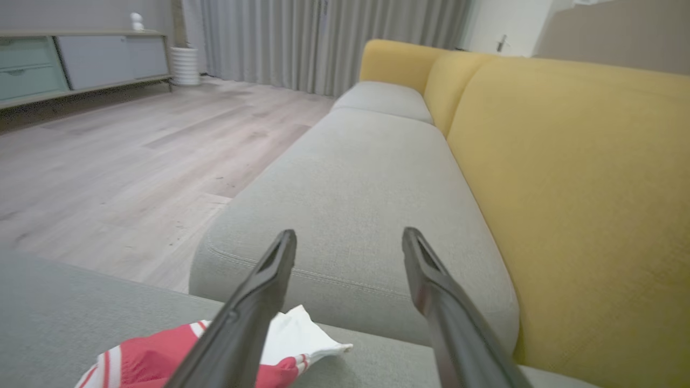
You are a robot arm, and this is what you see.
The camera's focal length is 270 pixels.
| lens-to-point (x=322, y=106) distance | 2.76 m |
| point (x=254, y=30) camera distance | 3.05 m |
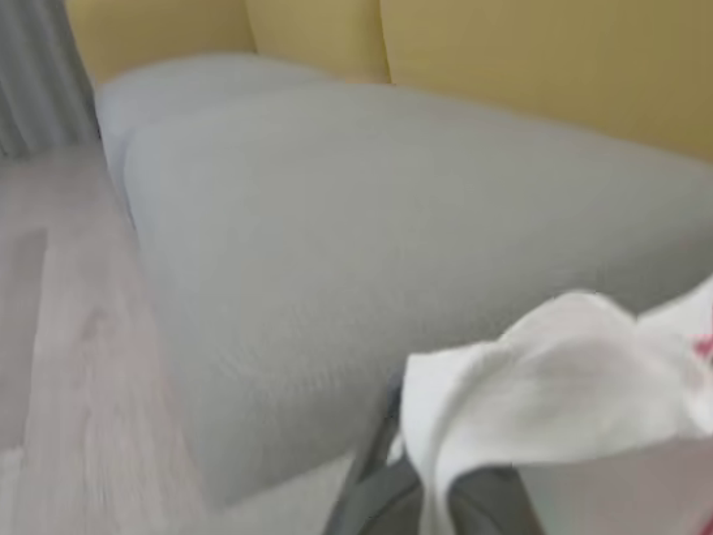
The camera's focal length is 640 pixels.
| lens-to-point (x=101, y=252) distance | 1.77 m |
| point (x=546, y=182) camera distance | 0.60 m |
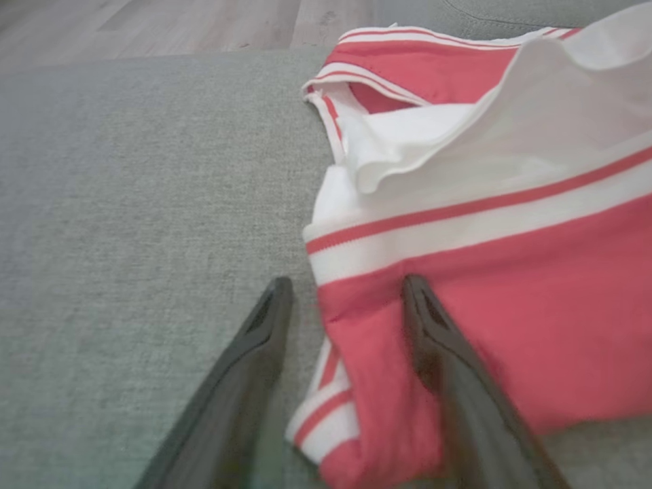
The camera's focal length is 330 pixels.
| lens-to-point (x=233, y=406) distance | 0.07 m |
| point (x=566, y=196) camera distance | 0.10 m |
